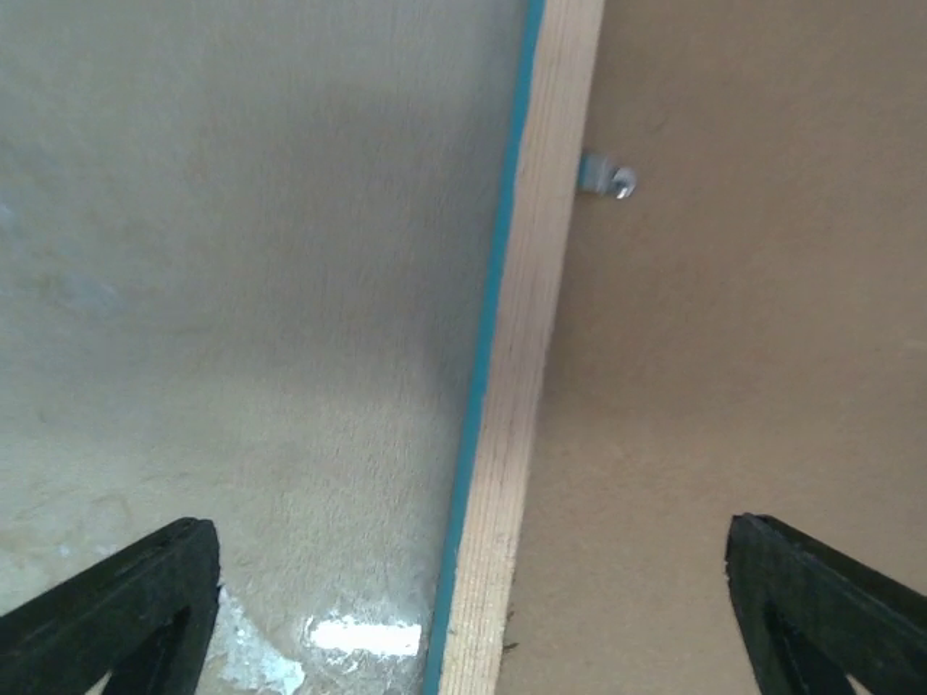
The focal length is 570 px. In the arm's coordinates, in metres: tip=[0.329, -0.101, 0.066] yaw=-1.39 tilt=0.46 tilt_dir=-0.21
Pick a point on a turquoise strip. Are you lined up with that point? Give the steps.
Turquoise strip: pixel (478, 390)
Going straight down, the gripper lands at: (434, 471)
Offset right in the image ≈ 0.010 m
Offset up in the image ≈ 0.023 m
Image right, in the arm's axes = (cos(yaw), sin(yaw)) = (cos(-1.39), sin(-1.39)) = (0.180, -0.984)
Image up, in the arm's axes = (-sin(yaw), cos(yaw)) = (0.984, 0.180)
Move = offset right · image right + offset up · image up = 0.010 · (0.180, -0.984) + 0.023 · (0.984, 0.180) = (0.024, -0.006) m
New position = tip + move = (0.329, -0.101) + (0.024, -0.006) = (0.353, -0.107) m
Length of the move = √(0.024² + (-0.006)²) = 0.025 m
Lined up (within 0.02 m)? 0.025 ≥ 0.02, so no
